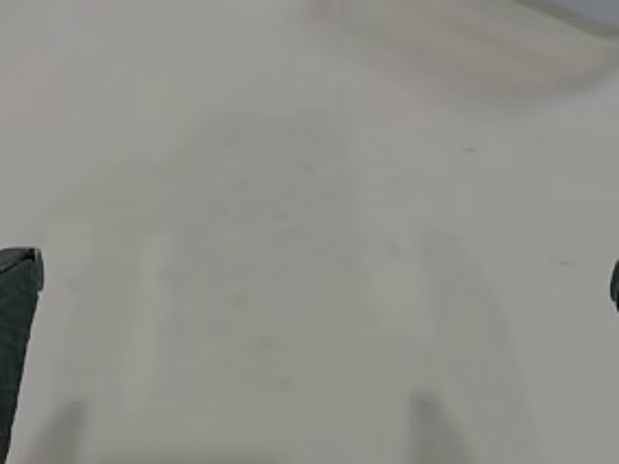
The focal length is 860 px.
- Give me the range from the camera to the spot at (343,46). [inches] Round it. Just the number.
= 11
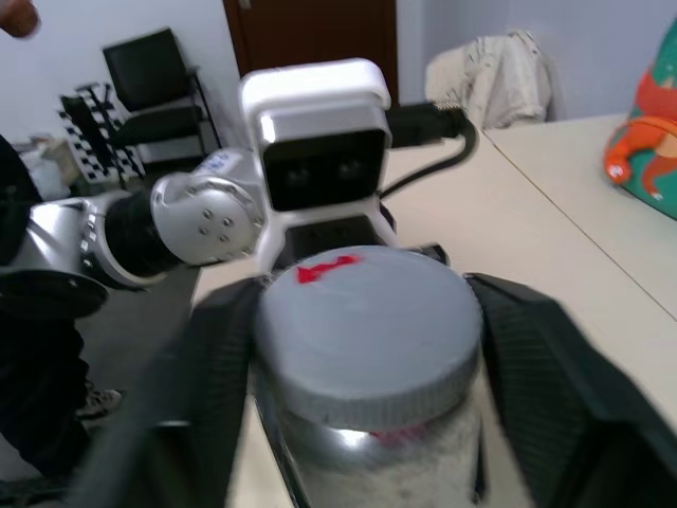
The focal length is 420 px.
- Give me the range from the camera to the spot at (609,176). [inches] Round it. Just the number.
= 17
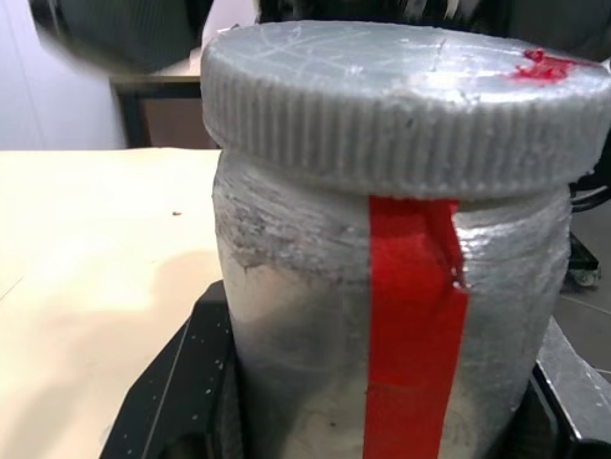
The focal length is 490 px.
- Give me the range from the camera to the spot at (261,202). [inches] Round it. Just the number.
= 2
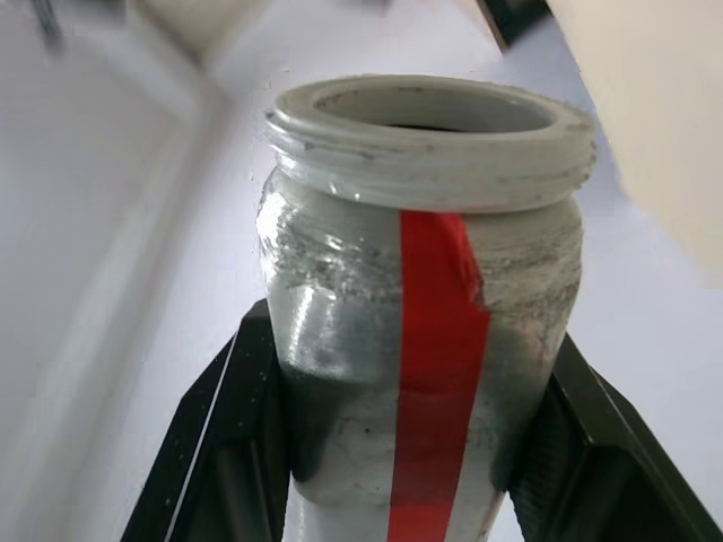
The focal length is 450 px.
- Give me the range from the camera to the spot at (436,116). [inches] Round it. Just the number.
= 3
